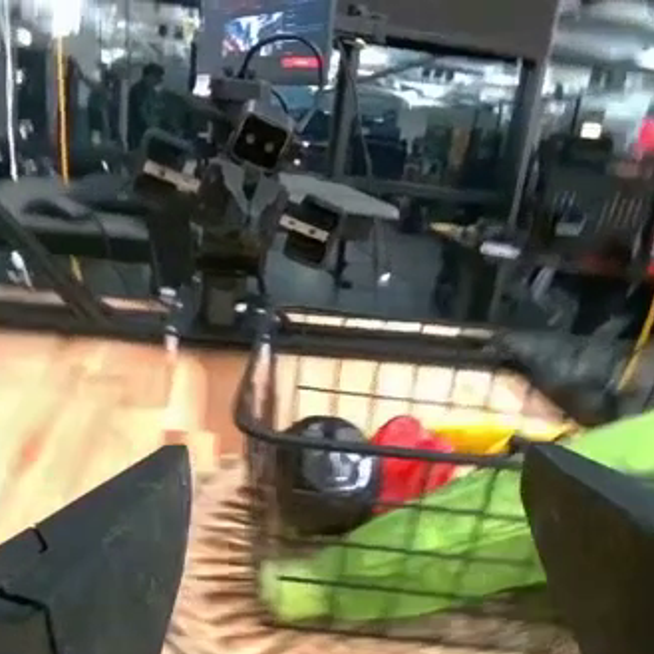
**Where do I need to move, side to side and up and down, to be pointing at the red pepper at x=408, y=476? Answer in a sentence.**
Jog 4.8 cm to the right and 13.9 cm down.

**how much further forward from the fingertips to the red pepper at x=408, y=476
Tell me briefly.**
Looks like 22.7 cm.

